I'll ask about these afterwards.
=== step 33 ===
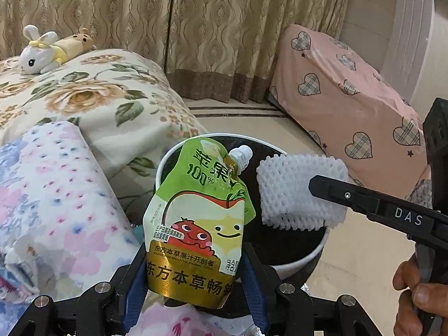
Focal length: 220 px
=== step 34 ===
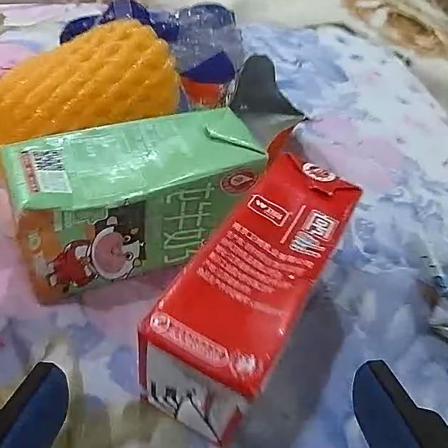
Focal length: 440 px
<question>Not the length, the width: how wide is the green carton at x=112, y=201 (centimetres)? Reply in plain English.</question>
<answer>The true width of the green carton at x=112, y=201 is 5.3 cm.</answer>
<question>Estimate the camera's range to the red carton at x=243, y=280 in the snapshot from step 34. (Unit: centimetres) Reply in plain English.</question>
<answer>The estimated depth of the red carton at x=243, y=280 in the snapshot from step 34 from the camera is 11.2 cm.</answer>
